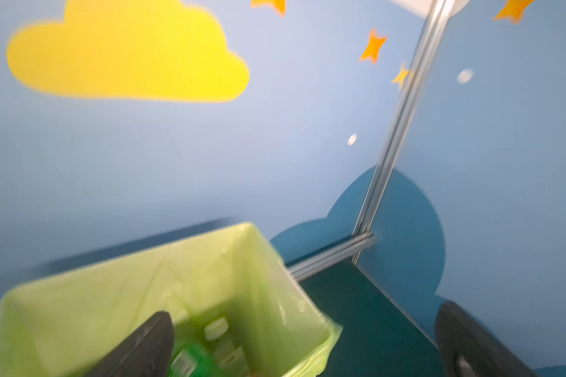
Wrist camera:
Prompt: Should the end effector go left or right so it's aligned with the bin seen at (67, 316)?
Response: left

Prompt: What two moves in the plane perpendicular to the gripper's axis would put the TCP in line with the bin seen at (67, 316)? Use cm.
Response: 26.0cm to the left, 18.3cm down

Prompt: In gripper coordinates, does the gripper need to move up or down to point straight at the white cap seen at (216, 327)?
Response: down

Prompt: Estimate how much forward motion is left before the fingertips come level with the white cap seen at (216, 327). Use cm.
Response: 23.1cm

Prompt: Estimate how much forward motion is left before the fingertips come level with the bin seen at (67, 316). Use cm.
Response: 13.2cm

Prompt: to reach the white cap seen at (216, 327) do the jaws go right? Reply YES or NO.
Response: NO

